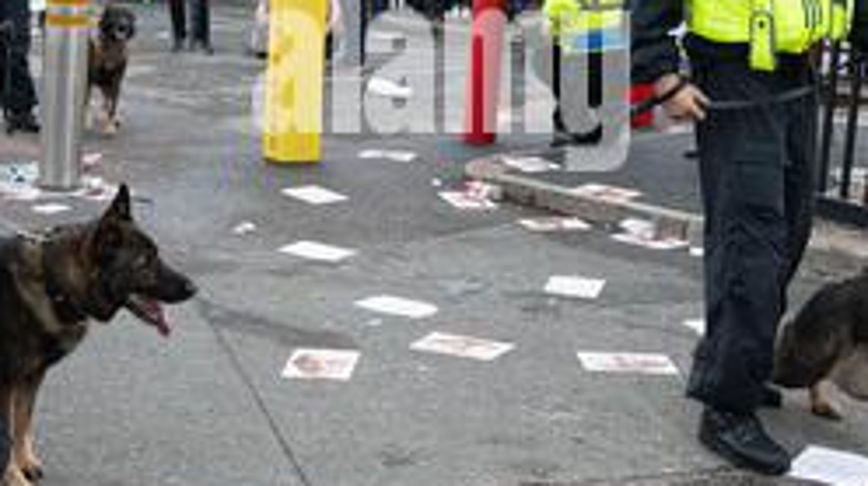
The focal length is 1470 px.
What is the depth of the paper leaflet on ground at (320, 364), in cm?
560.4
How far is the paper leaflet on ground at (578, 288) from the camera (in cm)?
689.3
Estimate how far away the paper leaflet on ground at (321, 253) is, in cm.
737.1
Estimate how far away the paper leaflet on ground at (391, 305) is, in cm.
645.9
